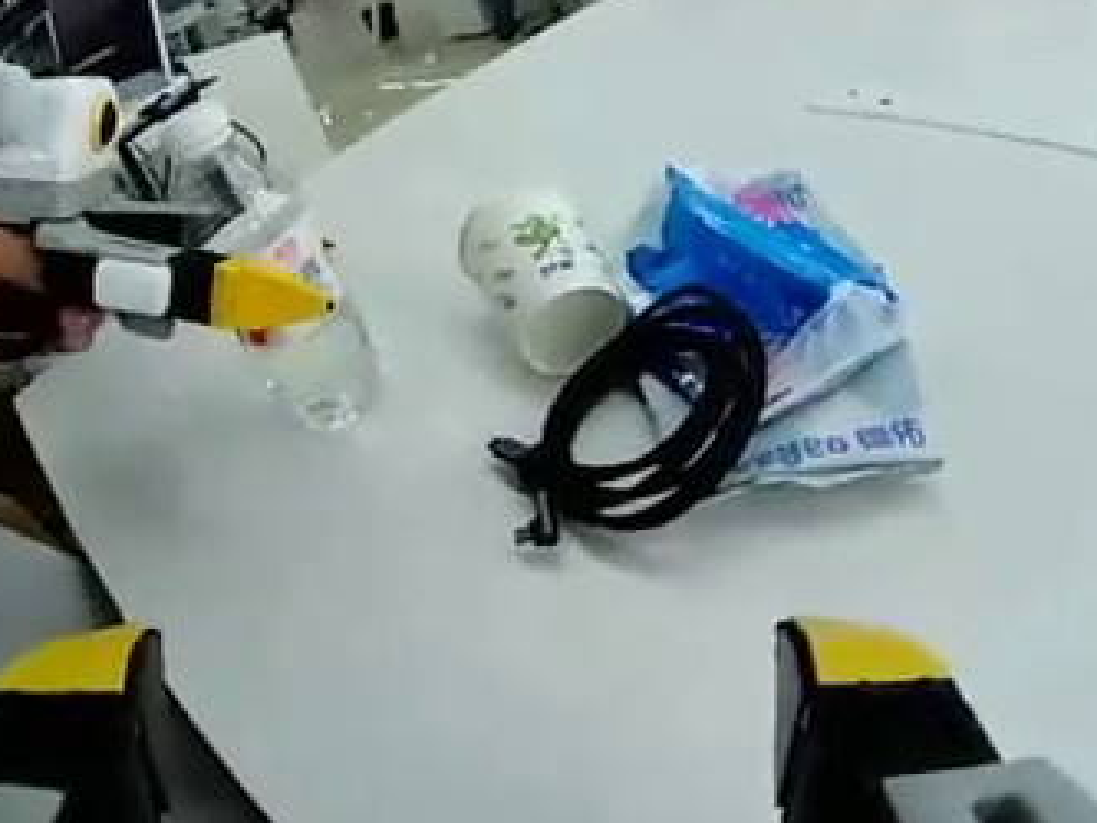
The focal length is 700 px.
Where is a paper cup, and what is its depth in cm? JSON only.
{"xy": [535, 278], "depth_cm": 31.1}
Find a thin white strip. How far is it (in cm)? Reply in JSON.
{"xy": [973, 136], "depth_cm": 38.3}
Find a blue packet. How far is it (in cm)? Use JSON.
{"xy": [759, 297], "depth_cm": 28.2}
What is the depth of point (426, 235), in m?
0.500
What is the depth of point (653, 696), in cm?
19.6
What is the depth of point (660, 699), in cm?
19.5
